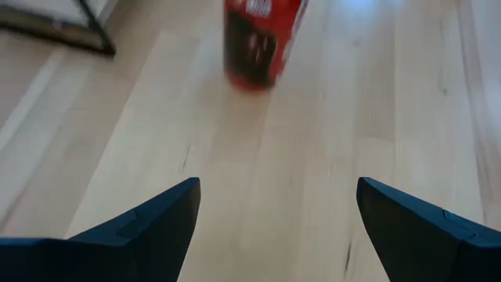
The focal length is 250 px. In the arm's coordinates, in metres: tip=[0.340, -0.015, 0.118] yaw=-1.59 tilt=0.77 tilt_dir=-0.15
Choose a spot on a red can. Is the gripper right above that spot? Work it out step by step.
Red can: at (261, 20)
Going straight down, the gripper lands at: (246, 221)
Gap right in the image ≈ 0.001 m
Gap up in the image ≈ 0.139 m
Image right, in the arm's axes = (cos(yaw), sin(yaw)) = (cos(-1.59), sin(-1.59)) = (-0.019, -1.000)
Image up, in the arm's axes = (-sin(yaw), cos(yaw)) = (1.000, -0.019)
Move = gap right * image right + gap up * image up = 0.001 * (-0.019, -1.000) + 0.139 * (1.000, -0.019) = (0.139, -0.004) m
Target = tip + move = (0.340, -0.015) + (0.139, -0.004) = (0.479, -0.019) m
Distance to move = sqrt(0.139^2 + (-0.004)^2) = 0.139 m
Lined up (within 0.02 m)? 0.139 >= 0.02, so no
